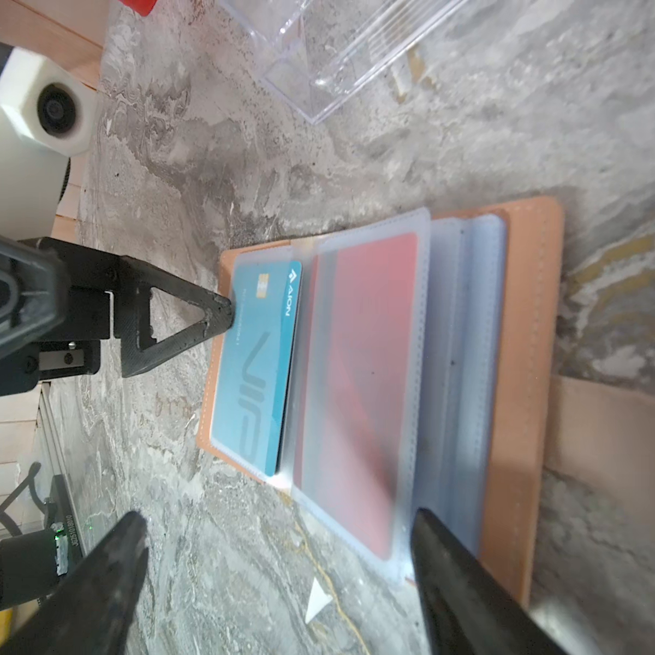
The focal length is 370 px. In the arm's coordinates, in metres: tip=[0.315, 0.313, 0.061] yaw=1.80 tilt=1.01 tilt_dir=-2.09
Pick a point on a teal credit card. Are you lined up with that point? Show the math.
Teal credit card: at (266, 285)
Spot straight below the gripper: (366, 503)
Error right in the picture ≈ -0.056 m
Error up in the picture ≈ 0.078 m
Picture right, in the arm's axes = (cos(yaw), sin(yaw)) = (cos(1.80), sin(1.80)) = (-0.227, 0.974)
Picture up, in the arm's axes = (-sin(yaw), cos(yaw)) = (-0.974, -0.227)
Move = error right × picture right + error up × picture up = -0.056 × (-0.227, 0.974) + 0.078 × (-0.974, -0.227) = (-0.063, -0.072) m
Goal = tip + move = (0.315, 0.313) + (-0.063, -0.072) = (0.252, 0.241) m
Distance to move = √((-0.063)² + (-0.072)²) = 0.096 m
Lined up (within 0.02 m)? 0.096 ≥ 0.02, so no
